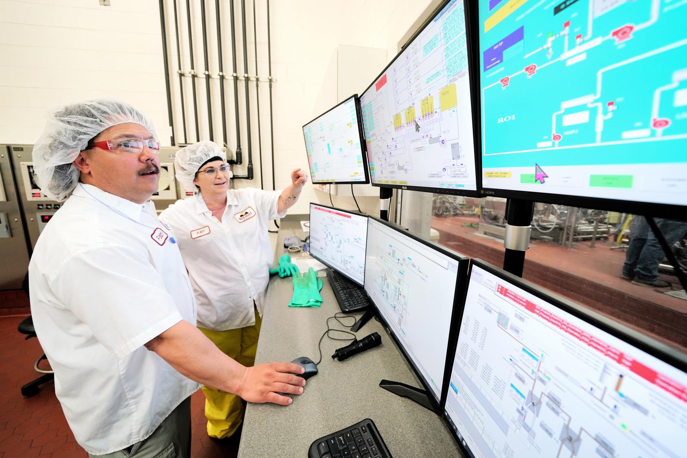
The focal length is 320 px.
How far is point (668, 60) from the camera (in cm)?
34.6
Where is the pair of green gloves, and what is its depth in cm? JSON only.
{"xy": [300, 283], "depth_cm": 119.4}
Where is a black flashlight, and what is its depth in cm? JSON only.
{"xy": [358, 346], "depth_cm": 81.6}
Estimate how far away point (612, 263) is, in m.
0.63
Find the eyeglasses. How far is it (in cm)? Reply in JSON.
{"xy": [127, 145], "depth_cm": 77.6}
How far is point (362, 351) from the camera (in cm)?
82.5
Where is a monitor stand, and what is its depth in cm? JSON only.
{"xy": [408, 392], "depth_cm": 68.3}
